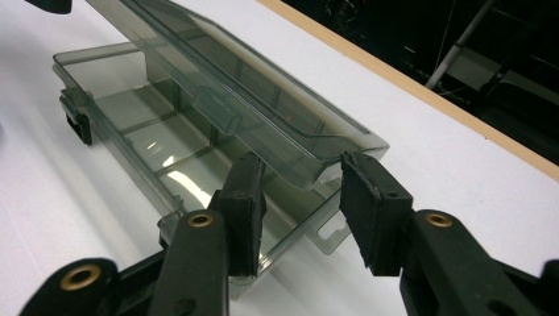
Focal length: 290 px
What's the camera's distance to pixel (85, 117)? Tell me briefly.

Roughly 7 inches from the viewpoint.

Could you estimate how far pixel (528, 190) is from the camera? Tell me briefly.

Approximately 11 inches.

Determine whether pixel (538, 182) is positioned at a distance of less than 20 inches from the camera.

Yes

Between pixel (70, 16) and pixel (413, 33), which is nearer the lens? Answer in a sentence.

Pixel (70, 16) is in front.

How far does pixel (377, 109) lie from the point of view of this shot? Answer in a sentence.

It's about 12 inches away.

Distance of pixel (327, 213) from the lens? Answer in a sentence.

Pixel (327, 213) sits about 6 inches away.

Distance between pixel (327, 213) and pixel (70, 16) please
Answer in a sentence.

They're about 13 inches apart.

